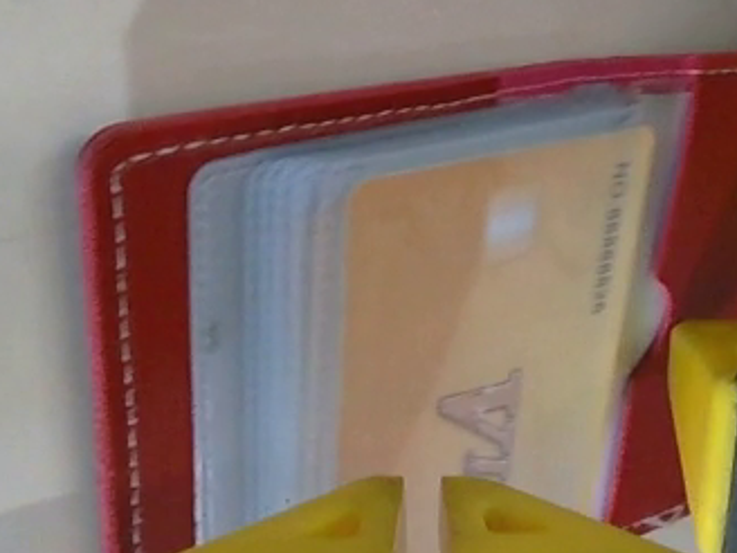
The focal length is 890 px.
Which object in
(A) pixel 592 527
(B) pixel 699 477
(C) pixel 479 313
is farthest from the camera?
(B) pixel 699 477

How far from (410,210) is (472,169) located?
0.033 ft

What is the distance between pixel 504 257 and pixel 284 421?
0.036 m

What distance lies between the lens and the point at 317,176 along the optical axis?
98 millimetres

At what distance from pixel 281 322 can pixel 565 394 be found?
5.7 cm

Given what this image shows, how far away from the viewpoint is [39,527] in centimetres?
11.1

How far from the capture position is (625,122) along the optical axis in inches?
4.84

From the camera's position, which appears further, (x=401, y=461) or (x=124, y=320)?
(x=401, y=461)

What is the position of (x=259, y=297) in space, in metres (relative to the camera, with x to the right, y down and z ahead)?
(-0.012, 0.002, 0.103)

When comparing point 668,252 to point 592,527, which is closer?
point 592,527

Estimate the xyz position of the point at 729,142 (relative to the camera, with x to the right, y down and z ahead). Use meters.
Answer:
(0.064, -0.024, 0.153)

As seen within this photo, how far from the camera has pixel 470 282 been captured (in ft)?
0.389

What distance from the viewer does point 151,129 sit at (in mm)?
91

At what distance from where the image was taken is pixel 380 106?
108 mm

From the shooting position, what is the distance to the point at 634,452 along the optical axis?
175mm

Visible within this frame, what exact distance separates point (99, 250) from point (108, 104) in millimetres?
15

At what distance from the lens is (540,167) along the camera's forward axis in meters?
0.116

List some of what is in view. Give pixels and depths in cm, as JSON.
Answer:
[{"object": "credit card", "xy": [475, 306], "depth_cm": 12.1}]
